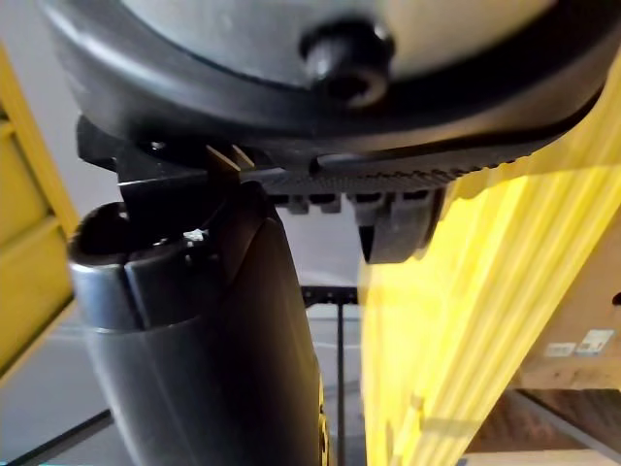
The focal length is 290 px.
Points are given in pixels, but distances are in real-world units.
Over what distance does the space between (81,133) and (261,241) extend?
5.0 cm

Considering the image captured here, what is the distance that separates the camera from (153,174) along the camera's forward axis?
0.205ft

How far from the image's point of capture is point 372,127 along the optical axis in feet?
0.198

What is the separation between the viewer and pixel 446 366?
0.591 feet

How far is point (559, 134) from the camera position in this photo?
68 millimetres

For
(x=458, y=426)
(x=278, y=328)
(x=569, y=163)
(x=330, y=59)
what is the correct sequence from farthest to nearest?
(x=458, y=426), (x=569, y=163), (x=278, y=328), (x=330, y=59)

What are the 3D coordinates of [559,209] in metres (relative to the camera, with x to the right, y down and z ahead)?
(0.093, -0.011, 0.112)

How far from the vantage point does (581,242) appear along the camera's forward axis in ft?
0.399

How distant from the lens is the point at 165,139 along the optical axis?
0.062 m

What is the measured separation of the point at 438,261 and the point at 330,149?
13.5 centimetres

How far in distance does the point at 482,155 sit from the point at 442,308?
117mm

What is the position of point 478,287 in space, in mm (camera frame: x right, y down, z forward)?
(77, 24, 139)

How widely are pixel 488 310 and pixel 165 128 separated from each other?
158 mm

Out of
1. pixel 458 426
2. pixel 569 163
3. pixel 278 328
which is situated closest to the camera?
pixel 278 328

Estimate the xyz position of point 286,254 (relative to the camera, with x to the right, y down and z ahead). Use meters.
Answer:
(-0.009, 0.005, 0.085)

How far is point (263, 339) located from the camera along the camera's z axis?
2.61 inches

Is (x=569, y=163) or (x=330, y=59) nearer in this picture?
(x=330, y=59)

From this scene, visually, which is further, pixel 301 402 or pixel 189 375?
pixel 301 402

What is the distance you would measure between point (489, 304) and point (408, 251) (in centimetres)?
6.6

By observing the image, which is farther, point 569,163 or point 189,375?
point 569,163

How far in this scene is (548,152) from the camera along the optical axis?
0.098 m

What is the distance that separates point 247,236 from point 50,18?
1.89 inches

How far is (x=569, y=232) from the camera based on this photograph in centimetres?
11.9
